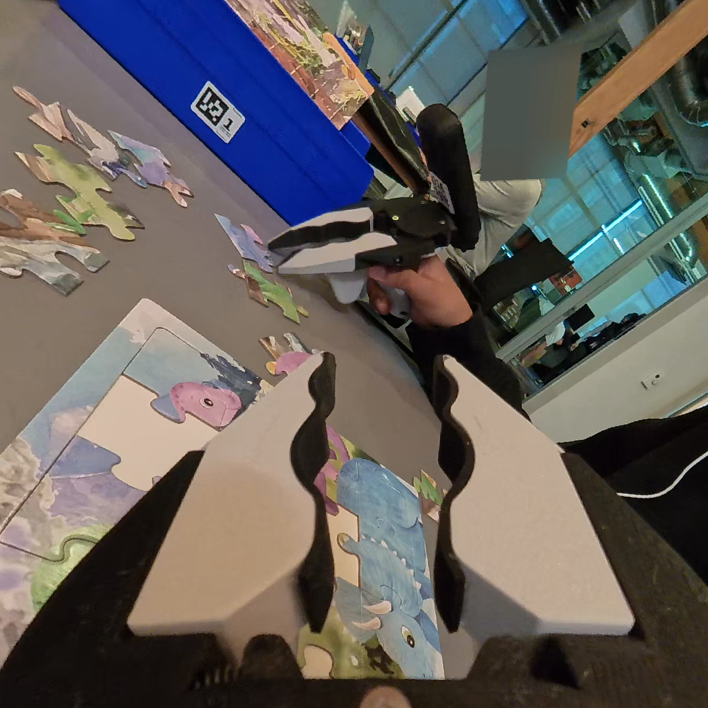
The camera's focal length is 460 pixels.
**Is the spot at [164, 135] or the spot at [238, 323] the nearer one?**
The spot at [238, 323] is closer.

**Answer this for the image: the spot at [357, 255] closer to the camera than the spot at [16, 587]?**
No.

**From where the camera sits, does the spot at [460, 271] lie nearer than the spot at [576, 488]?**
No.

